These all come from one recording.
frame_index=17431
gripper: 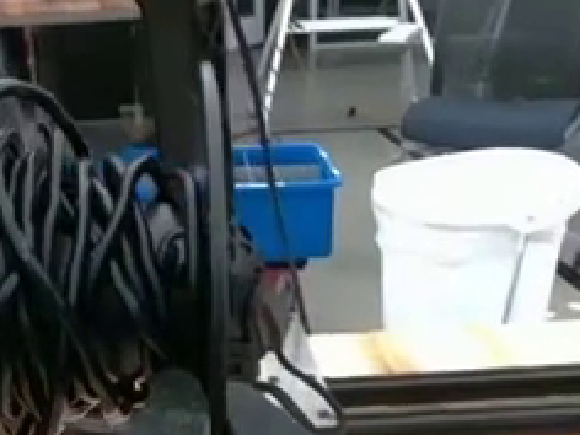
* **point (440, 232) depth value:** 67.0 inches
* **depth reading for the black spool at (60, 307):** 4.3 inches
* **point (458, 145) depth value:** 103.9 inches
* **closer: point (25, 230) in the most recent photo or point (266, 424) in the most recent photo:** Point (266, 424) in the most recent photo
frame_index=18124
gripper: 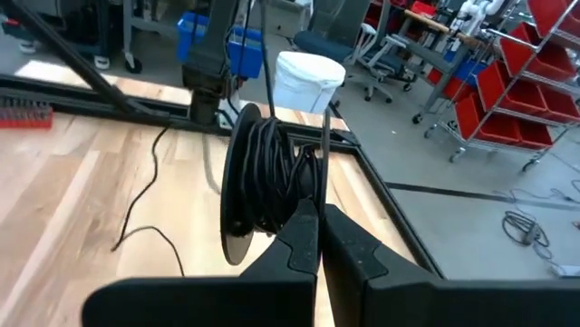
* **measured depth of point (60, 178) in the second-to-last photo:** 4.7 inches
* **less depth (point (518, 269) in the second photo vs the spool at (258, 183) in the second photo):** The spool at (258, 183) in the second photo
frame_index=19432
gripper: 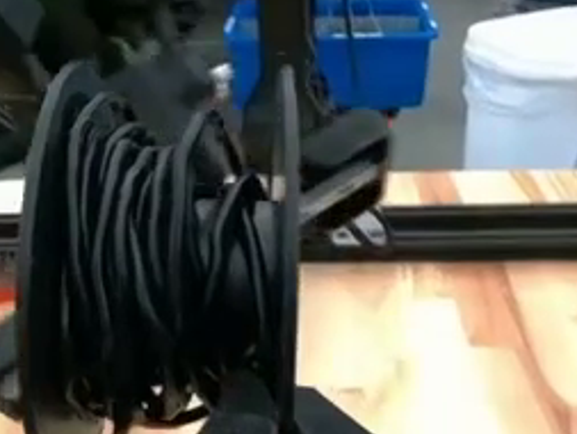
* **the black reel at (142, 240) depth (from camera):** 4.8 inches
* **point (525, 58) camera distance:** 66.7 inches
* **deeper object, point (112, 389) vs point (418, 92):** Point (418, 92)
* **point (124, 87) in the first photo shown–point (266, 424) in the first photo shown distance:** 127.9 inches
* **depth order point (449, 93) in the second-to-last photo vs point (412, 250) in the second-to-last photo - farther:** Point (449, 93) in the second-to-last photo
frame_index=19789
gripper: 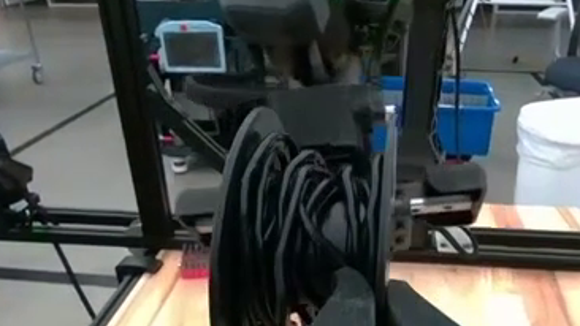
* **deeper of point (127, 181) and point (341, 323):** Point (127, 181)
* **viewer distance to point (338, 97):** 10.6 inches
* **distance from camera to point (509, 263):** 25.8 inches
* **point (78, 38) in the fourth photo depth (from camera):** 217.9 inches
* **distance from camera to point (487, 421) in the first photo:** 24.6 inches
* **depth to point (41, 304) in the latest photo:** 72.5 inches
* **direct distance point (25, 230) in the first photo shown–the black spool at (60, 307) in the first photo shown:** 0.5 inches
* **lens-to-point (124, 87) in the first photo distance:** 126.6 inches
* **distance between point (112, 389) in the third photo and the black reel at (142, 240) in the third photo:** 1.0 inches
